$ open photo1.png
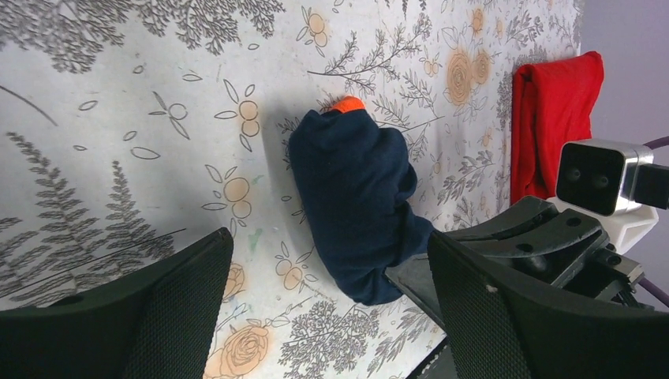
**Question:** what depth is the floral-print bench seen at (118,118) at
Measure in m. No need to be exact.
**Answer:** Around 0.12 m

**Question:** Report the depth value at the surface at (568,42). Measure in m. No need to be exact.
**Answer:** Around 0.46 m

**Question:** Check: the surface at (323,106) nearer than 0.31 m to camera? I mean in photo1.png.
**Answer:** Yes

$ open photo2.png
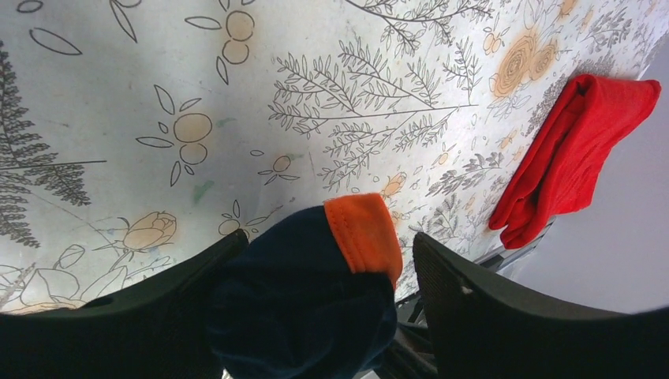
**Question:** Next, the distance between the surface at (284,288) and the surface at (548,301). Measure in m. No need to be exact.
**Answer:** Around 0.07 m

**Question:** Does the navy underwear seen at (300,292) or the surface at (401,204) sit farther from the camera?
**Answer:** The surface at (401,204)

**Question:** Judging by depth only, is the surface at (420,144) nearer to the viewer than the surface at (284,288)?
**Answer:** No

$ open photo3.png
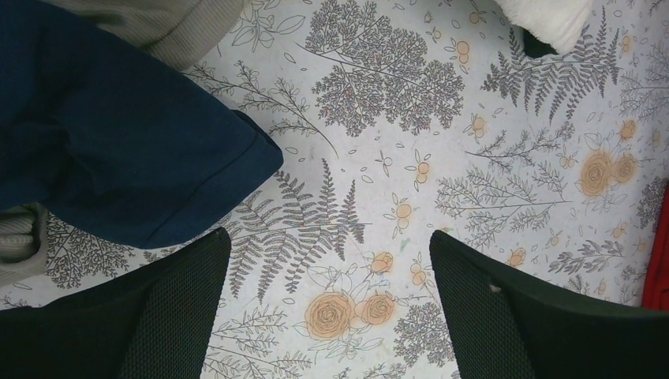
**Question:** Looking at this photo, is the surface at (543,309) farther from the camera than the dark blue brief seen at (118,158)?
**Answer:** No

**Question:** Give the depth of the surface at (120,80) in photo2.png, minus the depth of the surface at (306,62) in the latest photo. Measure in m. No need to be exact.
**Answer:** -0.13 m

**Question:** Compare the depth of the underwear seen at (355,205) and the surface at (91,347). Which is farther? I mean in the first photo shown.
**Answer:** The underwear seen at (355,205)

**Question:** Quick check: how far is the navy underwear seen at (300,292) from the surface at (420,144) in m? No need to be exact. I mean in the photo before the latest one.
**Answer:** Around 0.13 m

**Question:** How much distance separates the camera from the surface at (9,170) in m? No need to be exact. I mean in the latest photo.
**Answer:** Around 0.16 m

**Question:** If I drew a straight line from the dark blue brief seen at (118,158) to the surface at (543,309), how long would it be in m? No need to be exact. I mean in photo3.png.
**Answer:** Around 0.20 m

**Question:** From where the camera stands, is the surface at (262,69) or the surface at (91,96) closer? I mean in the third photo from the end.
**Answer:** The surface at (91,96)

